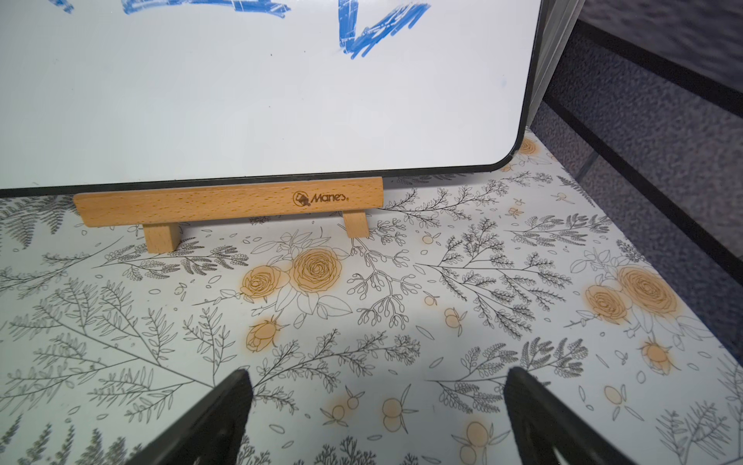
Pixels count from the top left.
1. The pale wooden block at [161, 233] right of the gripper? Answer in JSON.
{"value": false}
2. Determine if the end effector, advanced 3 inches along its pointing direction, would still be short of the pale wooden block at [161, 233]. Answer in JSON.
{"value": true}
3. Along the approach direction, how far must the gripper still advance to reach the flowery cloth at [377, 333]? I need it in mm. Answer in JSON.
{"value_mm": 64}
